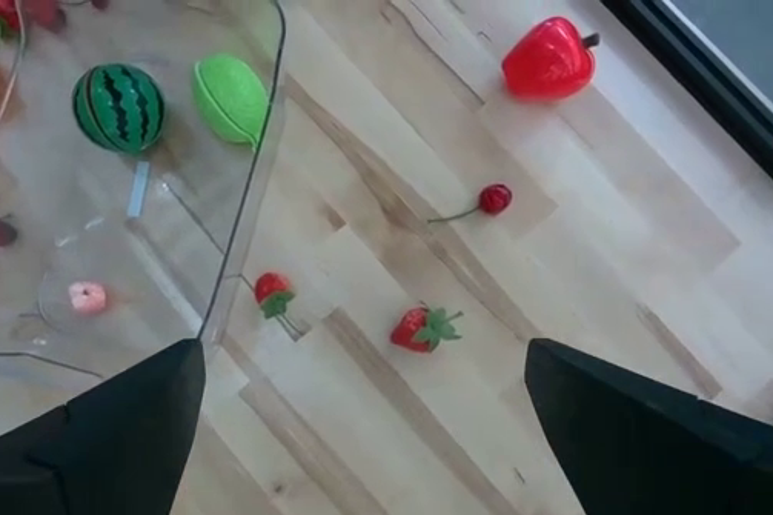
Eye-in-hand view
Query: After a horizontal flip of this photo, the gripper would be on which side of the ribbed bright green fruit at pixel (228,86): left or right?
Result: left
Query: Is pulling the ribbed bright green fruit at pixel (228,86) to the right in the photo a way to move it away from the stem at pixel (443,220)?
Result: no
